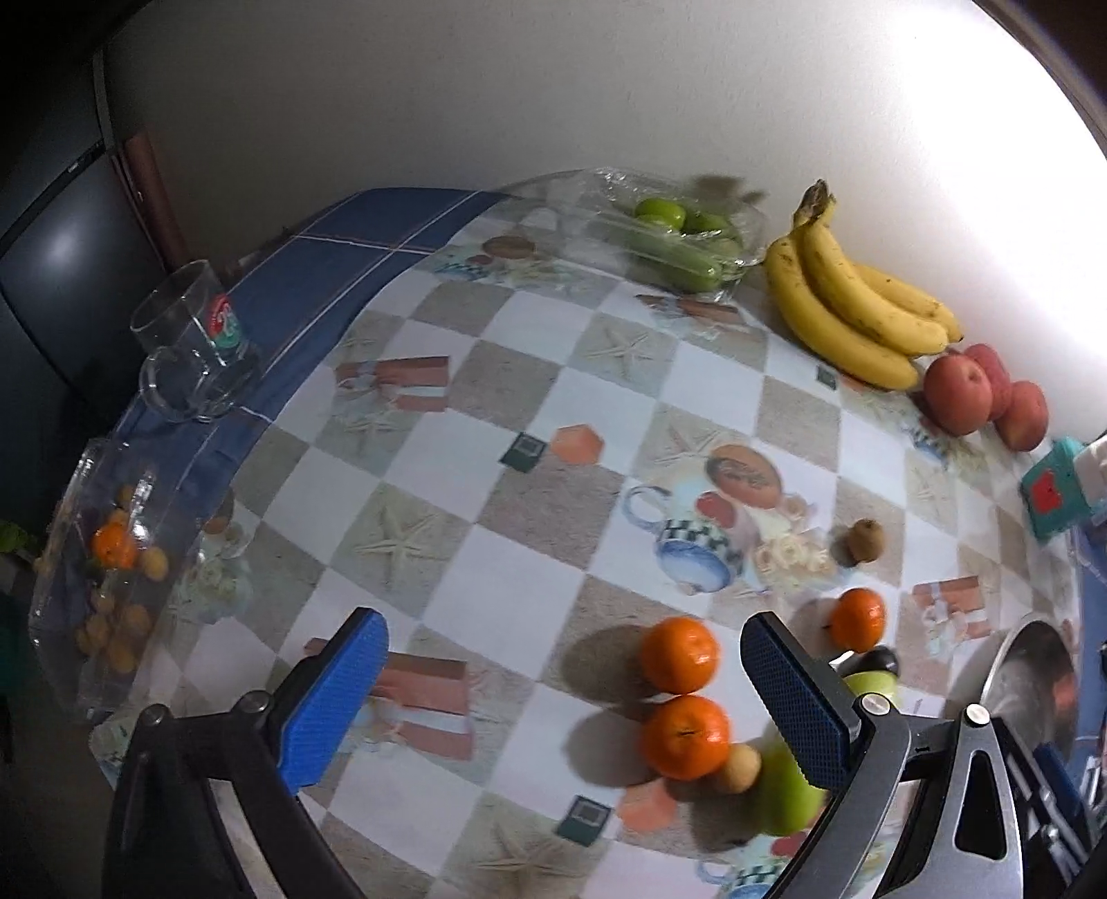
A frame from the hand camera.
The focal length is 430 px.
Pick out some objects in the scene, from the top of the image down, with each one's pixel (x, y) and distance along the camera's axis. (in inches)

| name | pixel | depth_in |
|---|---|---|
| green lime | [670, 211] | 13.5 |
| clear plastic container | [587, 218] | 12.5 |
| green lime | [696, 222] | 13.4 |
| green lime | [686, 268] | 11.9 |
| yellow banana bunch | [868, 323] | 10.0 |
| small brown fruit | [865, 539] | 8.0 |
| small brown fruit | [742, 768] | 5.9 |
| green lime | [784, 803] | 5.1 |

